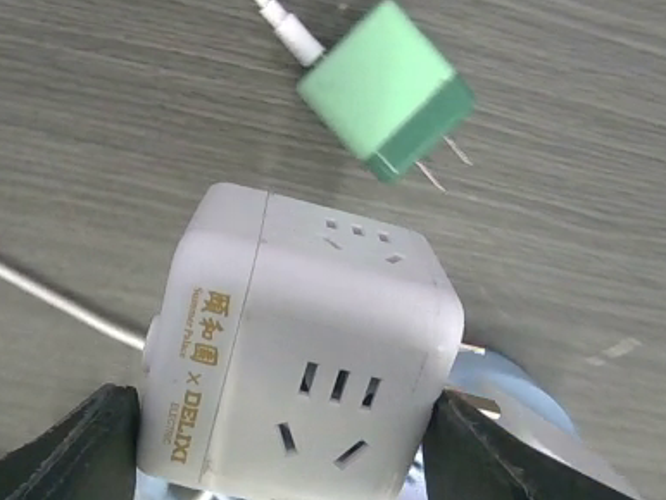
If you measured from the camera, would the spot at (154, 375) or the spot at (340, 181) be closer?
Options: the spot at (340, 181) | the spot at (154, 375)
the spot at (154, 375)

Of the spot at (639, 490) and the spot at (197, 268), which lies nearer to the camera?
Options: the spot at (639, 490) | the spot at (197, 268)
the spot at (197, 268)

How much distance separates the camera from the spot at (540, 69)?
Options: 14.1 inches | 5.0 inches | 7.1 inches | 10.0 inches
10.0 inches

